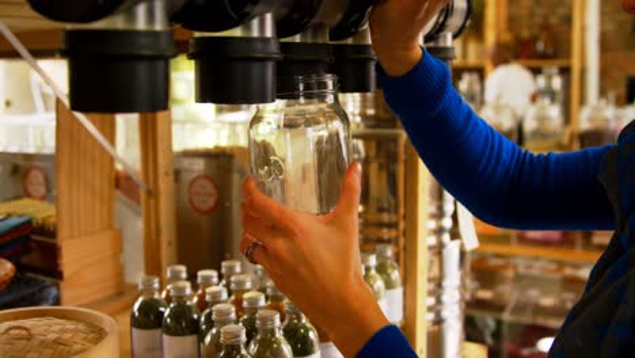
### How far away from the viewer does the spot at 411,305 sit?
2.04m

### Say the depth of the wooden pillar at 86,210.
2.08m

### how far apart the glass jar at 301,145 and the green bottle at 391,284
0.54m

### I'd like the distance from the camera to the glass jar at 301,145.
1.51m

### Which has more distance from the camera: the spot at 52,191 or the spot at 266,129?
The spot at 52,191

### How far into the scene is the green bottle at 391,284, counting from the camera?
1.99m

